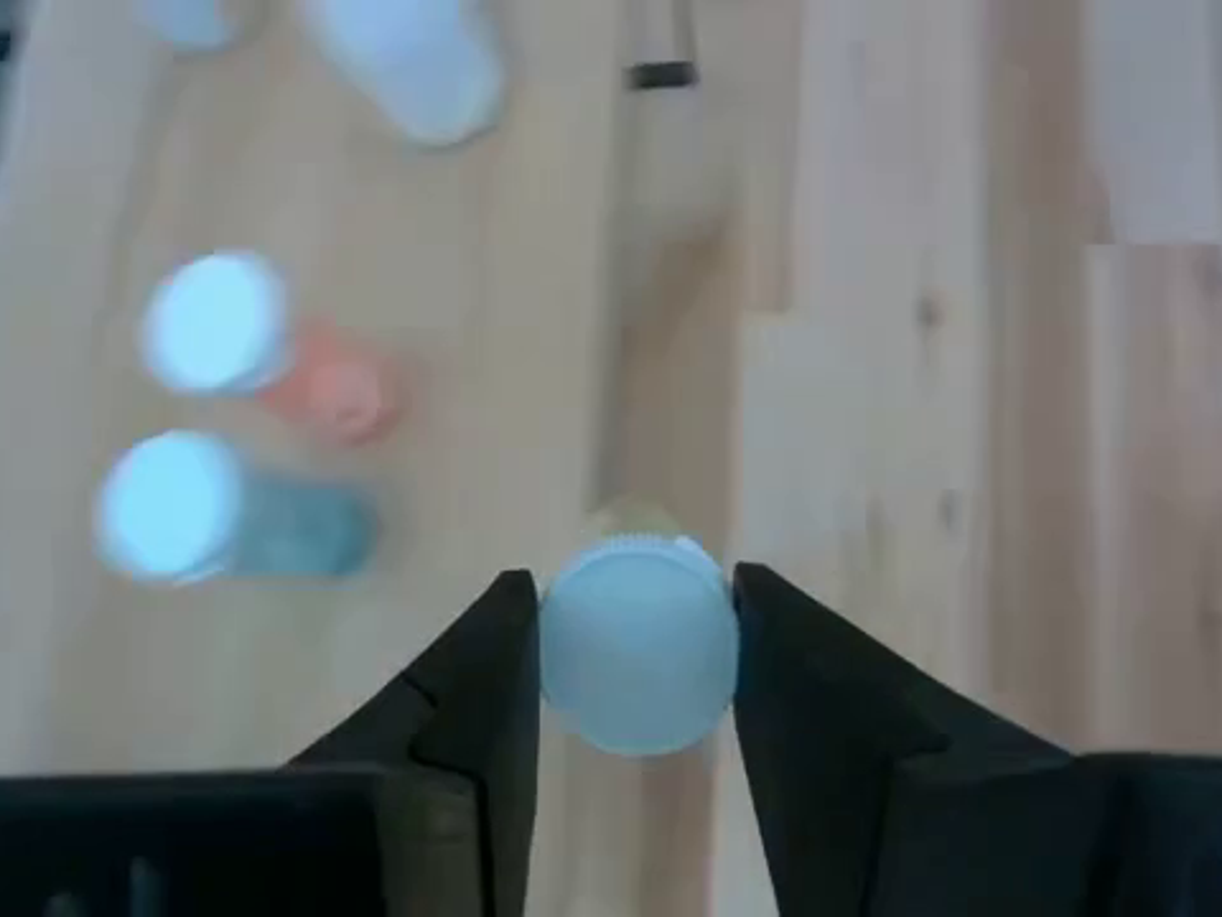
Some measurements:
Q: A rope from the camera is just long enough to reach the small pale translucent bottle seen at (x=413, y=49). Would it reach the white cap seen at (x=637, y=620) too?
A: yes
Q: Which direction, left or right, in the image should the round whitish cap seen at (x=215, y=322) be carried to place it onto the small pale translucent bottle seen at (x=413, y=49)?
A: right
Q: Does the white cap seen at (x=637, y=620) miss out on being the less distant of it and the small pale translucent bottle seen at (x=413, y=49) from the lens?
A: no
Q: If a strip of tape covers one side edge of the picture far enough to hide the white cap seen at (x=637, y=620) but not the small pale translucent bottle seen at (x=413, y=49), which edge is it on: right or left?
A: right
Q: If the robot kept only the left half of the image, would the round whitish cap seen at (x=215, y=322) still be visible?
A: yes
